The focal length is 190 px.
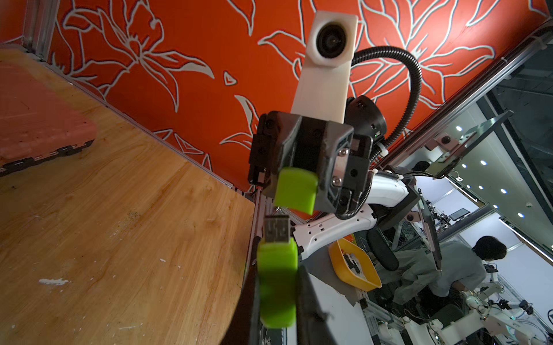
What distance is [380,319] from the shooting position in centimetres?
73.9

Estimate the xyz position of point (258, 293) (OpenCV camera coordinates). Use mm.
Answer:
(-9, 49, 80)

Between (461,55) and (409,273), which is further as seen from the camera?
(409,273)

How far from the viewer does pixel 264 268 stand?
0.279 feet

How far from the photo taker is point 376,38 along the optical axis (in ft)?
1.761

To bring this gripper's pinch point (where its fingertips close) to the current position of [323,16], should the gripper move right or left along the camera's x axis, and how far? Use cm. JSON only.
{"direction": "right", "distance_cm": 3.7}

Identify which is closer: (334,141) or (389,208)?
(334,141)

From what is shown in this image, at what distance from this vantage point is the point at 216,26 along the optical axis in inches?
20.53

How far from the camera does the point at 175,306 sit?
343mm

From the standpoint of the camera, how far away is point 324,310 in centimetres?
57.6

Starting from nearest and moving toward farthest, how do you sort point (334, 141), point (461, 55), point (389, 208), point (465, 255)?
1. point (334, 141)
2. point (389, 208)
3. point (461, 55)
4. point (465, 255)

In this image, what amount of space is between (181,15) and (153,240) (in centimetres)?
52.9

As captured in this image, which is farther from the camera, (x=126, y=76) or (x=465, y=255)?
(x=465, y=255)

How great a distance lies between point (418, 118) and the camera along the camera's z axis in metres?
0.644

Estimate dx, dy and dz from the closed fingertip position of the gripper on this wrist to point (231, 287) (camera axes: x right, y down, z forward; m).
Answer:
(-0.109, 0.205, 0.339)

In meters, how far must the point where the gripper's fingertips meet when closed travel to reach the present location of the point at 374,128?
0.230

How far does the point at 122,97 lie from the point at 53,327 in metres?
0.571

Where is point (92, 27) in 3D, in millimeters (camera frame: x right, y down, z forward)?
(-505, -351, 519)

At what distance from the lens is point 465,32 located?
529 mm

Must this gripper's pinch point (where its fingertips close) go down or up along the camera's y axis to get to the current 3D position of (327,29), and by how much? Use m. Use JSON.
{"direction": "up", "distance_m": 0.162}

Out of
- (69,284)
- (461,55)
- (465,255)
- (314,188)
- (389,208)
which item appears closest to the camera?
(314,188)

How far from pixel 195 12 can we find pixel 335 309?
90.2 centimetres

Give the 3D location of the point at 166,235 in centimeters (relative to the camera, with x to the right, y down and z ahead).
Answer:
(-24.2, 13.7, 41.5)

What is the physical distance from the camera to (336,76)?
0.588ft

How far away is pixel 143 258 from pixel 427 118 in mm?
856

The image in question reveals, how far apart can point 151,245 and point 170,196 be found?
0.423ft

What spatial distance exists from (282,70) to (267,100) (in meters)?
0.095
